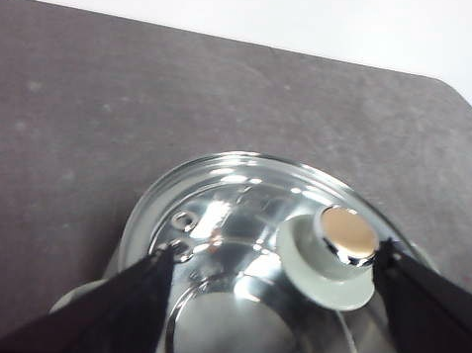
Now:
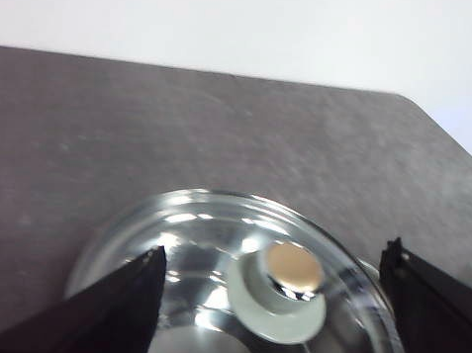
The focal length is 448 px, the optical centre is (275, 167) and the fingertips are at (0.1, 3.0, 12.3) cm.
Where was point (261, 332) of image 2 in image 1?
[312, 295]
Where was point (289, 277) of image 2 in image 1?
[345, 241]
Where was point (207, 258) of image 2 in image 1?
[249, 226]
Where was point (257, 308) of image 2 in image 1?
[309, 271]
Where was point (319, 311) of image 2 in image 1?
[368, 281]
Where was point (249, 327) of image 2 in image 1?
[300, 288]
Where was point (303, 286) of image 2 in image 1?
[358, 251]
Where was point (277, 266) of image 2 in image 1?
[332, 229]
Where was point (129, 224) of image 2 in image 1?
[180, 182]
